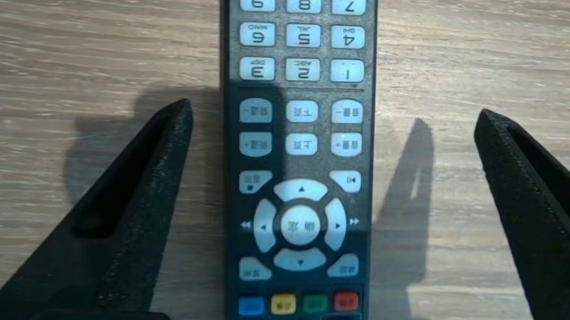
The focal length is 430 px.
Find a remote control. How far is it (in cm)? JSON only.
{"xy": [300, 54], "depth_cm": 13.4}
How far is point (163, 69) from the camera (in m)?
0.151
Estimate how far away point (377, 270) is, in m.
0.172
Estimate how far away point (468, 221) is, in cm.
17.9
